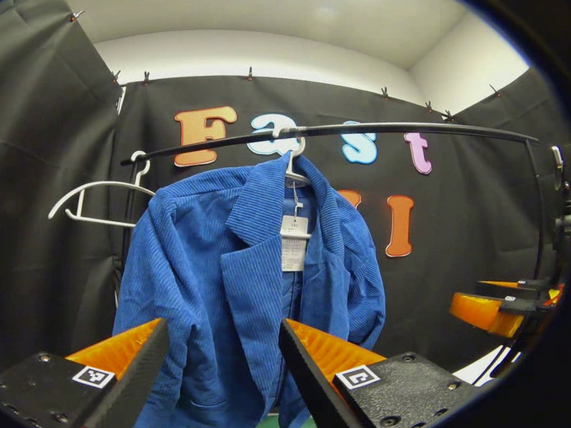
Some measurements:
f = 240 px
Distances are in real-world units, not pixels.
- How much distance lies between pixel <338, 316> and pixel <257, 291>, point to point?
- 136 millimeters
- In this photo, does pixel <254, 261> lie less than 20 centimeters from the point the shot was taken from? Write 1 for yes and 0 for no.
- 0
